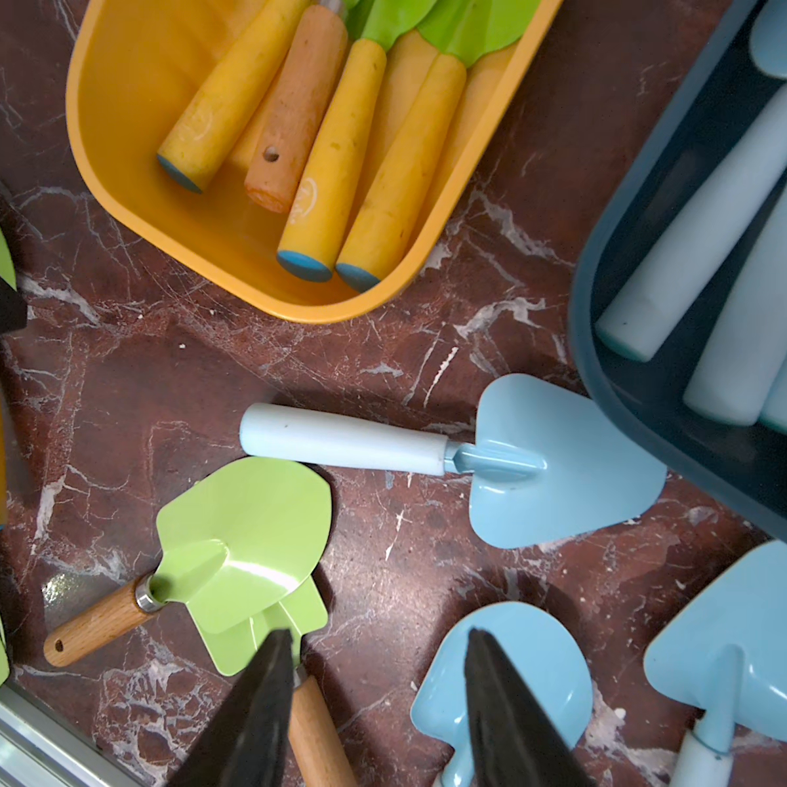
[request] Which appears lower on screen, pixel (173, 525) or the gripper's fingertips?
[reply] the gripper's fingertips
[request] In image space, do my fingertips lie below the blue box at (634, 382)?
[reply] yes
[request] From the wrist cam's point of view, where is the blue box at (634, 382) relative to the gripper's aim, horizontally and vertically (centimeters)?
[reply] 11 cm right, 0 cm up
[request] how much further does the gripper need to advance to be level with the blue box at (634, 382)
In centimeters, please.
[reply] 12 cm
